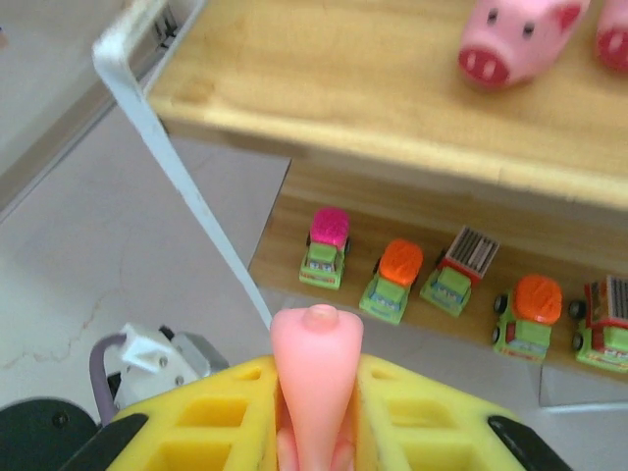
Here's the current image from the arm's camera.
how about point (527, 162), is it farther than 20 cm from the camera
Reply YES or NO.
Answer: NO
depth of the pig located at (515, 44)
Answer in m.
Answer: 0.115 m
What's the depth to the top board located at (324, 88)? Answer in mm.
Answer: 133 mm
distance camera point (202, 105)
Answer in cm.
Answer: 13.3 cm
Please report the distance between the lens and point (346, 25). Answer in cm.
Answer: 14.7 cm
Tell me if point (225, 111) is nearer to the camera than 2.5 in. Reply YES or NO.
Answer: NO
